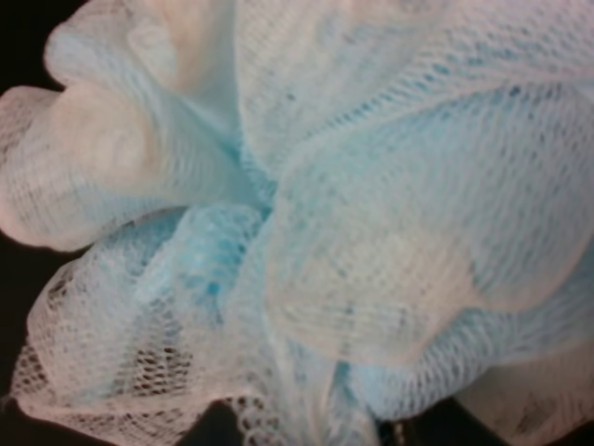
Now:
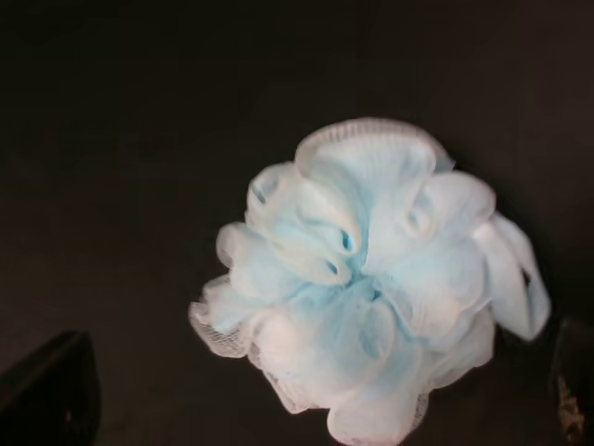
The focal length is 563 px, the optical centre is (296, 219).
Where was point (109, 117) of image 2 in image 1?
out of view
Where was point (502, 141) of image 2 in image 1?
out of view
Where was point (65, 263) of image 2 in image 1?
out of view
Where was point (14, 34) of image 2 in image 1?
out of view
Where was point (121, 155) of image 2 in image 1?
out of view
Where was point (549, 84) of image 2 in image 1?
out of view
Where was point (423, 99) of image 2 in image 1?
out of view
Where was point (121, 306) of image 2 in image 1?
out of view
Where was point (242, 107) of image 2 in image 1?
out of view
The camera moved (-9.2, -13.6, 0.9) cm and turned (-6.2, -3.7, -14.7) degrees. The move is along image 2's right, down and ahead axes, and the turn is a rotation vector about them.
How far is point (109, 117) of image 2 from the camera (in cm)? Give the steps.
Match in image 1: out of view, so can't triangulate
Estimated depth ≈ 35.0 cm
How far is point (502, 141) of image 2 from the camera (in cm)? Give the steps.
Match in image 1: out of view, so can't triangulate
Estimated depth ≈ 33.9 cm
